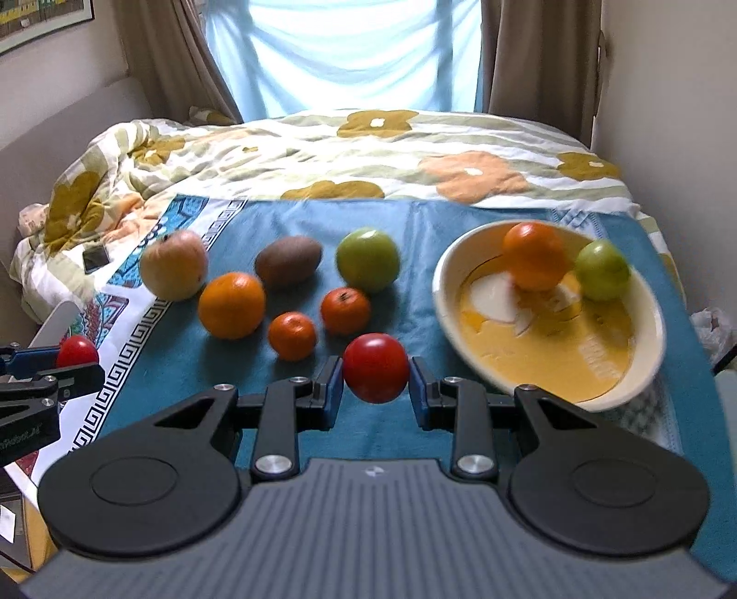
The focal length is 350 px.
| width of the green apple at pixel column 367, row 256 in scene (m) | 0.052 |
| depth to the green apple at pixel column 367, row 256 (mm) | 280 |
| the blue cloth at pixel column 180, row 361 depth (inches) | 10.2 |
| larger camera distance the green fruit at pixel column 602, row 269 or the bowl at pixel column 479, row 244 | bowl |
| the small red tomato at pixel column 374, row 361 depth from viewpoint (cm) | 12.6 |
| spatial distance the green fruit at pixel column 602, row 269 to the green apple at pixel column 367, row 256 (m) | 0.202 |
